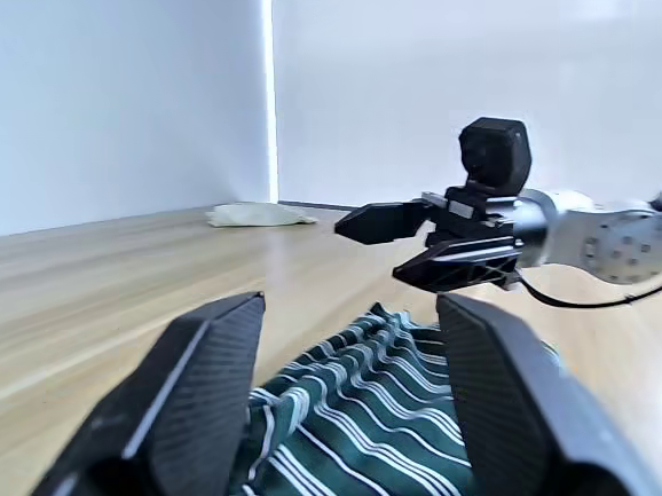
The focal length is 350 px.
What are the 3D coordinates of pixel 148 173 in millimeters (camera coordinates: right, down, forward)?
(-398, -162, 781)

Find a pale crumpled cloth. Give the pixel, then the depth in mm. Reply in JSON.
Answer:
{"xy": [260, 215], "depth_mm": 771}

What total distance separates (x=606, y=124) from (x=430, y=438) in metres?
0.848

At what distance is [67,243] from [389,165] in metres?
0.720

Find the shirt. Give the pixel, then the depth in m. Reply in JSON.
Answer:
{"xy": [368, 399], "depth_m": 0.217}

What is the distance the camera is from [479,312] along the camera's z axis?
0.251 feet

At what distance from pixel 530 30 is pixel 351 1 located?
0.429m

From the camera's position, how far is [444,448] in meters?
0.183

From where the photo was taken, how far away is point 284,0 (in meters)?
0.945

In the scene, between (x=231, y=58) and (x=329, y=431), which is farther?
(x=231, y=58)

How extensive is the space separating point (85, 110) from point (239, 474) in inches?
28.78

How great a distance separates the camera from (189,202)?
0.874 m

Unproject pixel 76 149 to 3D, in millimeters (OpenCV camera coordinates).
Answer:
(-464, -179, 659)

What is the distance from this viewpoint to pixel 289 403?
7.82 inches

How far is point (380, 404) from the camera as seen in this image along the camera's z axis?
0.213m

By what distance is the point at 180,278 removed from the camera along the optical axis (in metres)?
0.446

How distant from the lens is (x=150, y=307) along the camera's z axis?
0.369 m

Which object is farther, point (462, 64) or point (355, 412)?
point (462, 64)

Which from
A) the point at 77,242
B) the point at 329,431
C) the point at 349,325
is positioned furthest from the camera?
the point at 77,242
